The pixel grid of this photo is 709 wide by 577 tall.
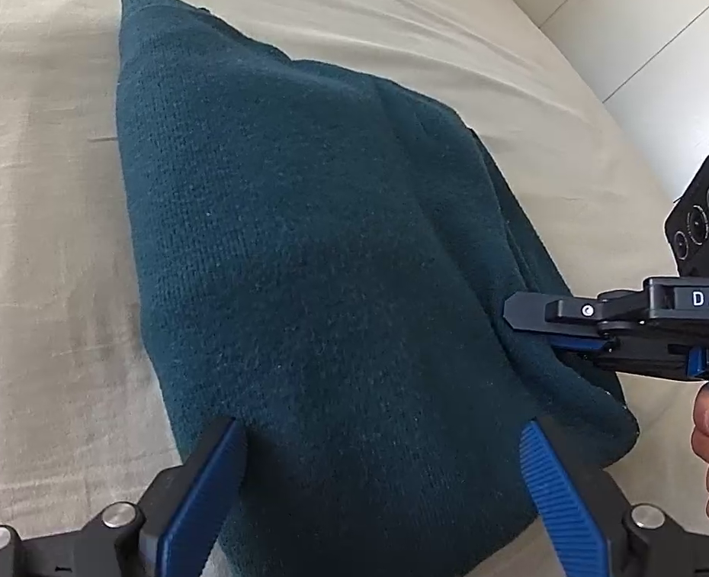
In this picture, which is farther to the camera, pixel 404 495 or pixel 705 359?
pixel 705 359

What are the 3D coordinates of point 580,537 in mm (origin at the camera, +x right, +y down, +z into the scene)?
(40, 45, 69)

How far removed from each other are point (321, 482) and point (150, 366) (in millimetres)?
69

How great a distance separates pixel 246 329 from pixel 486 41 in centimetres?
66.2

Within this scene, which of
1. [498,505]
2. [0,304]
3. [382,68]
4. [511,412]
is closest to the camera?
[0,304]

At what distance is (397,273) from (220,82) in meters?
0.099

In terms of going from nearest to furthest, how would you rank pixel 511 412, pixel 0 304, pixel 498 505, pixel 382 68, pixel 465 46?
pixel 0 304 < pixel 498 505 < pixel 511 412 < pixel 382 68 < pixel 465 46

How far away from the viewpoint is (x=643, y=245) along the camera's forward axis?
511 mm

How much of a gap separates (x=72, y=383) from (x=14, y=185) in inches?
3.34

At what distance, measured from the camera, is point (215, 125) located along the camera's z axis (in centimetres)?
15.2

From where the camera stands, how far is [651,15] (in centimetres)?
132.1

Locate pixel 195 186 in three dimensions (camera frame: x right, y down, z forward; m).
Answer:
(-0.050, -0.032, 0.140)

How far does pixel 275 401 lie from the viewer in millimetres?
124

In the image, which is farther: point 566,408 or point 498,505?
point 566,408

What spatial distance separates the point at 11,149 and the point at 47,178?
0.083 feet

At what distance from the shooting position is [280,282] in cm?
13.6

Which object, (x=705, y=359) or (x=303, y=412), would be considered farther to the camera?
(x=705, y=359)

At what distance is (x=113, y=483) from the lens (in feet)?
0.387

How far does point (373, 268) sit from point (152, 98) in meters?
0.104

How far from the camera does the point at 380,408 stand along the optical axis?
0.452ft

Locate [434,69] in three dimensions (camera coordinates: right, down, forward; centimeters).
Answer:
(7.7, -22.0, 43.1)

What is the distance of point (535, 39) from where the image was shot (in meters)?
0.892

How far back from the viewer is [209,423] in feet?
0.350
